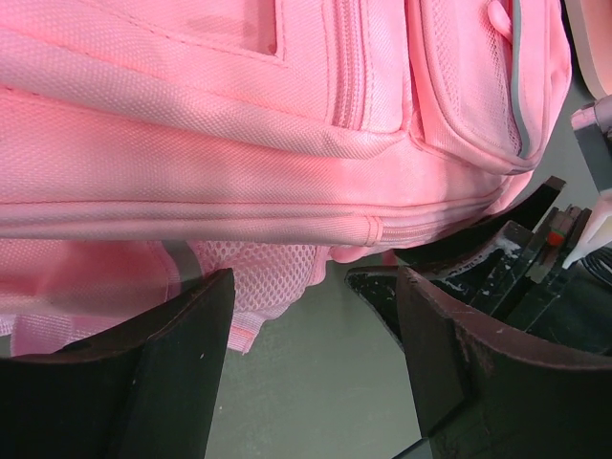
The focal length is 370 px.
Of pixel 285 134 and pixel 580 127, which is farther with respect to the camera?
pixel 580 127

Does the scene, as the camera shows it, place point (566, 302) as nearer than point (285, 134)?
No

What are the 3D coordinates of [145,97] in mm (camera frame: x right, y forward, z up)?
(-38, 86, 31)

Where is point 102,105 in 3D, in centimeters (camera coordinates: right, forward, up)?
(-4.7, 8.4, 2.8)

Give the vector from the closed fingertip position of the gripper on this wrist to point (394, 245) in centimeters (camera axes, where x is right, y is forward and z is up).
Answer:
(3.9, 2.8, 1.2)

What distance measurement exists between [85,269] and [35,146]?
45 mm

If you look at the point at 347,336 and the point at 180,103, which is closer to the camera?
the point at 180,103

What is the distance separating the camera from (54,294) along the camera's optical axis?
0.111 meters

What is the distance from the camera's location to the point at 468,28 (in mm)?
175

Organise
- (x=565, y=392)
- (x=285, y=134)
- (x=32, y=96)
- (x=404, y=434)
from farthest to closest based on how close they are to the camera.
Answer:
(x=404, y=434)
(x=285, y=134)
(x=32, y=96)
(x=565, y=392)

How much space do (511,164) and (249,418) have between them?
211 millimetres

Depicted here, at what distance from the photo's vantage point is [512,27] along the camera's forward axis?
0.189 metres

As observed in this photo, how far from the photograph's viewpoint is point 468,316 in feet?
0.311

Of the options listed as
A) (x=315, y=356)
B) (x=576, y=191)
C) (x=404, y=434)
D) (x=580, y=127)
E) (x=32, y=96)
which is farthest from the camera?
(x=576, y=191)

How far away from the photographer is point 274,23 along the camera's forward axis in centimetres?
11.4

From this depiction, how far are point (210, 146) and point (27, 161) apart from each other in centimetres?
4.4

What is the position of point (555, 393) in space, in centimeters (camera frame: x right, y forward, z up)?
(3.3, 5.1, -2.2)

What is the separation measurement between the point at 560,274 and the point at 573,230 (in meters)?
0.026

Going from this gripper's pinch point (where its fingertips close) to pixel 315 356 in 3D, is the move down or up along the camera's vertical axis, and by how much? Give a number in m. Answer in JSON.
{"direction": "down", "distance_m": 0.068}

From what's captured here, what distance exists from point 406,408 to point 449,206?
0.209 m

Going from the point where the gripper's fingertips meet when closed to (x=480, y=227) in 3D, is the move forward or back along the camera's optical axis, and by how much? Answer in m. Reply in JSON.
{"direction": "forward", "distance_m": 0.069}

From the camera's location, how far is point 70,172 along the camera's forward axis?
0.090 meters

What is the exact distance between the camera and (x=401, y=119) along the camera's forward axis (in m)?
0.143

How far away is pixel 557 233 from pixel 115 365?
0.178 m

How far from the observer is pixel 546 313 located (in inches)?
7.04

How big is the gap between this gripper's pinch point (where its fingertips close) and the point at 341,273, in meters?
0.123

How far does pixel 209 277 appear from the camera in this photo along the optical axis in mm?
132
